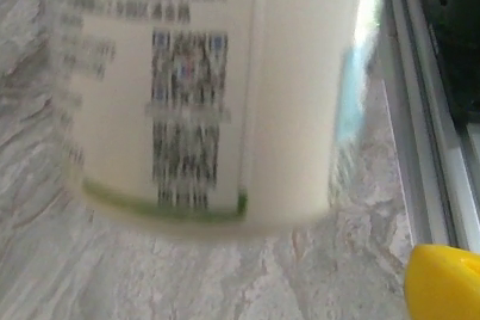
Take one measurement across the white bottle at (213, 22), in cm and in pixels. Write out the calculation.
Physical size ~ 4.2 cm
Opposite edges: (54, 22), (376, 22)
Size in pixels = 376 - 54 = 322 px
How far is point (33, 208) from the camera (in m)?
0.31
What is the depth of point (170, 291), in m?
0.25
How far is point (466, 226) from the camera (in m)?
0.27
